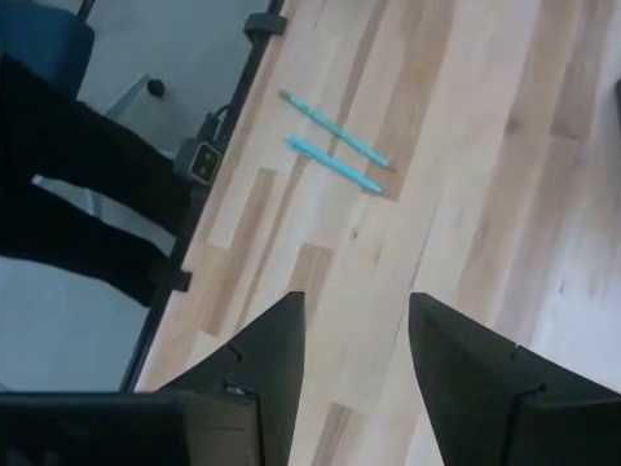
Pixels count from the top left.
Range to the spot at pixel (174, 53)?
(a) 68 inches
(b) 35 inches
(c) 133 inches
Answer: (a) 68 inches
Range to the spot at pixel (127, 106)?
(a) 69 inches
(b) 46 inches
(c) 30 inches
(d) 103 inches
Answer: (a) 69 inches
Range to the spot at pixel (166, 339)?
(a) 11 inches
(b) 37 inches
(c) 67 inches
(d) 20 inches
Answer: (d) 20 inches
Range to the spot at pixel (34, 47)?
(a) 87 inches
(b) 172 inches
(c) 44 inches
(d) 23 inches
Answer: (c) 44 inches
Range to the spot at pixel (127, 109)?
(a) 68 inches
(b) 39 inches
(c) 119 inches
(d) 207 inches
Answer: (a) 68 inches
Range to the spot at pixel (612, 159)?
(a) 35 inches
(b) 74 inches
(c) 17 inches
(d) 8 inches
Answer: (c) 17 inches
